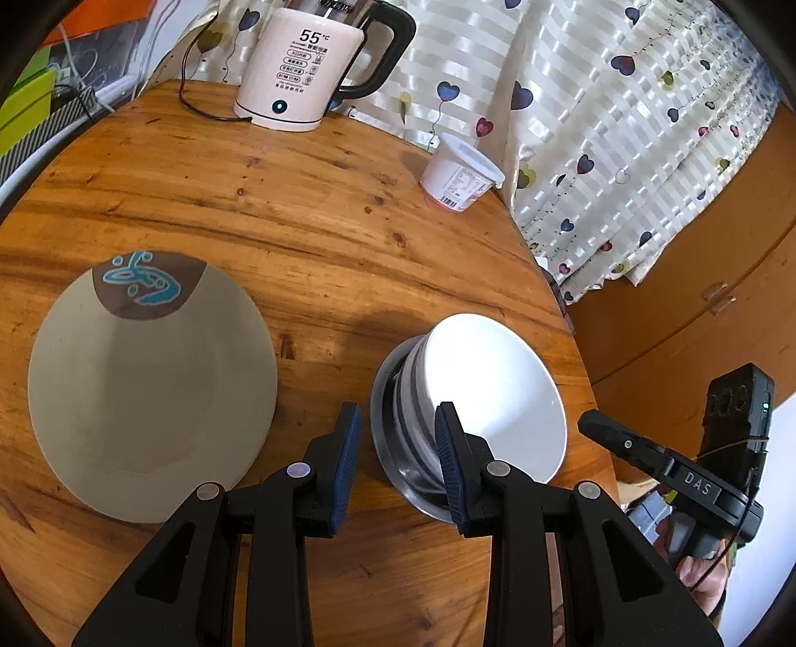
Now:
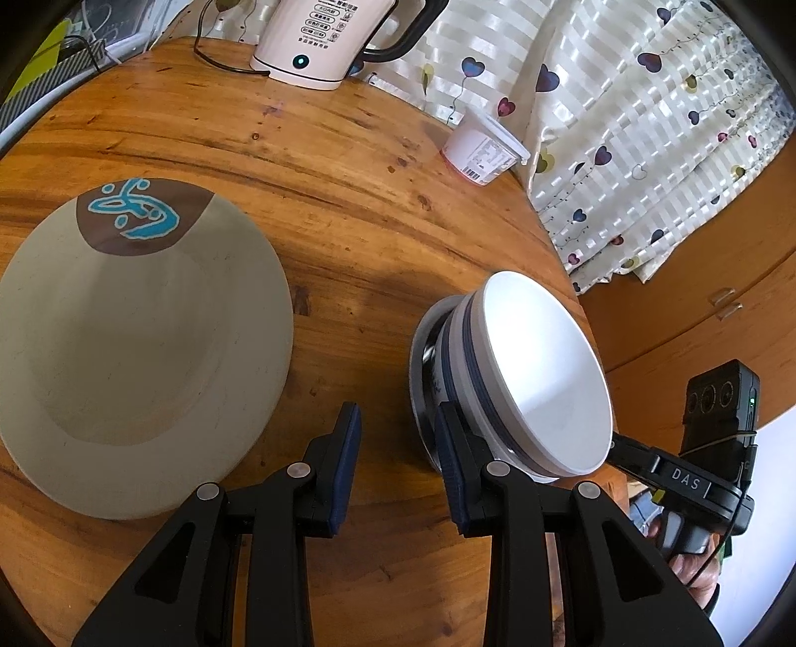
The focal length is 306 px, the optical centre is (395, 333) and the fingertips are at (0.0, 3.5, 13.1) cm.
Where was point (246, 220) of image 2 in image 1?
[234, 286]
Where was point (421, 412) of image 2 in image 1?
[381, 443]
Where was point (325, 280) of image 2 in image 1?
[307, 326]
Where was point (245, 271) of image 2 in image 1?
[237, 330]
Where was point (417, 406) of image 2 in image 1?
[377, 438]
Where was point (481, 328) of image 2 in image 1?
[421, 375]
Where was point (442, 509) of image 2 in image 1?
[417, 517]
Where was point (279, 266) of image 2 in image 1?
[263, 325]
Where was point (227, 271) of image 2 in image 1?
[222, 331]
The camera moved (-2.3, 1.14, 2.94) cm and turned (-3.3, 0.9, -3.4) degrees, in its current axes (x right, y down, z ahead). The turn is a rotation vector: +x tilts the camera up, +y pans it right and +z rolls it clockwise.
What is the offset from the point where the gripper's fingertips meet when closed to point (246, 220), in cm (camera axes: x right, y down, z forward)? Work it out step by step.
Same point in image 1: (234, 286)
Lens distortion: too large to triangulate
Depth ≈ 12.5 cm
Right of the camera ≈ -7.1 cm
Down from the camera ≈ -5.3 cm
From the fingertips = (right, down, depth) − fingertips = (-7.1, -5.3, 12.5) − (0.0, 3.5, 13.1) = (-7.1, -8.8, -0.6) cm
Is that point where the fingertips would close? no
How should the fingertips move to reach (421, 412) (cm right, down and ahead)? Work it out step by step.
Same point in image 1: (381, 443)
Lens distortion: small
Without the rotation = (381, 443) rotated by (3.3, -0.9, 3.4) degrees = (371, 422)
Parallax in x = 371 − 421 = -50 px
Pixels from centre = 371 − 395 = -24 px
Depth = (focal length × move right − pixels from centre × move ahead) ÷ parallax = (306 × (-2.3) − (-24) × 2.94) ÷ (-50) = (-703.8 − (-70.56)) ÷ (-50) = -633.24 ÷ (-50) = 12.7 cm
Right of the camera = (x − centre x) × depth ÷ focal length = (421 − 395) × 12.7 ÷ 306 = 1.1 cm
Down from the camera = (y − centre y) × depth ÷ focal length = (412 − 333) × 12.7 ÷ 306 = 3.3 cm
From the fingertips = (right, down, depth) − fingertips = (1.1, 3.3, 12.7) − (0.0, 3.5, 13.1) = (1.1, -0.2, -0.4) cm
Is that point where the fingertips would close? yes
